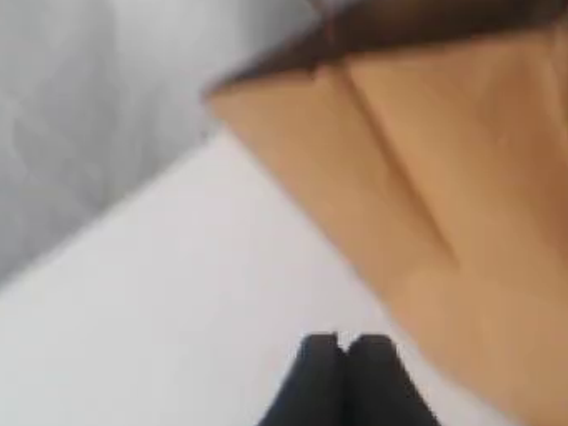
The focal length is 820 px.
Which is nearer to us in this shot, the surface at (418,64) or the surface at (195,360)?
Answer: The surface at (418,64)
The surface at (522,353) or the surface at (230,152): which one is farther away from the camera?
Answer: The surface at (230,152)
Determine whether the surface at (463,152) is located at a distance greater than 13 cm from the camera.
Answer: Yes
